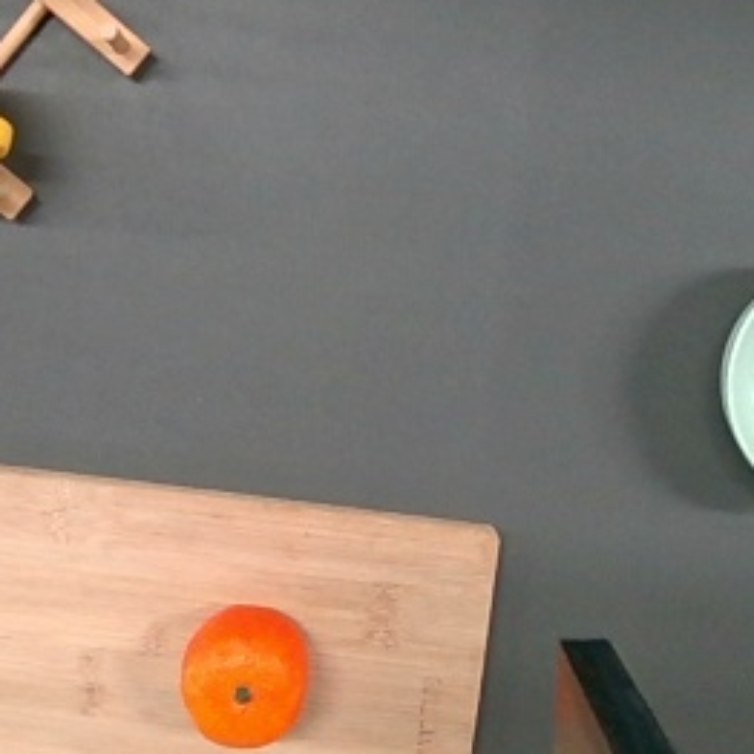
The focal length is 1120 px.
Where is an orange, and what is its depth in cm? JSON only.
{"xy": [248, 654], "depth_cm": 56.3}
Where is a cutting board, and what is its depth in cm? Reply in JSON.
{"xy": [50, 597], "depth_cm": 61.2}
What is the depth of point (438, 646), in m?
0.609
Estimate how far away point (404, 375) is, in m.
0.617
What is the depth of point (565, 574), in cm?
62.1
